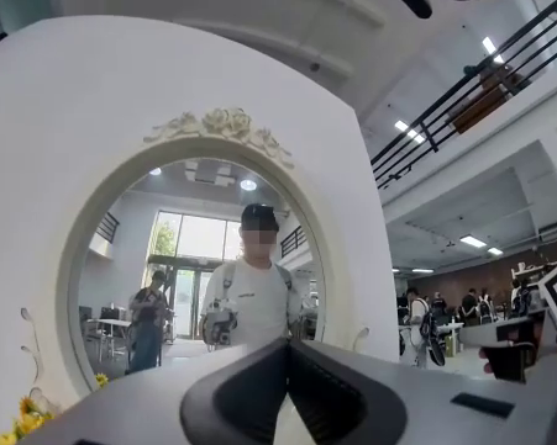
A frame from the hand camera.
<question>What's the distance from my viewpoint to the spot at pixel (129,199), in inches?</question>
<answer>From the viewpoint of this photo, the spot at pixel (129,199) is 11.9 inches away.</answer>
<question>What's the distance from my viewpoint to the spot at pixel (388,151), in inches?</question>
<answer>From the viewpoint of this photo, the spot at pixel (388,151) is 114.7 inches away.</answer>
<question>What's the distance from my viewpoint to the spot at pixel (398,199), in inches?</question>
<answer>From the viewpoint of this photo, the spot at pixel (398,199) is 95.1 inches away.</answer>
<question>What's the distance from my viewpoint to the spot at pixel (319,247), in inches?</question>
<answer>From the viewpoint of this photo, the spot at pixel (319,247) is 14.0 inches away.</answer>
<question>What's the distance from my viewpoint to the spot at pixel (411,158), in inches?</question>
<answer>From the viewpoint of this photo, the spot at pixel (411,158) is 99.7 inches away.</answer>
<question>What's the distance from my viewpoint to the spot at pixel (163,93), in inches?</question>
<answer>From the viewpoint of this photo, the spot at pixel (163,93) is 15.0 inches away.</answer>
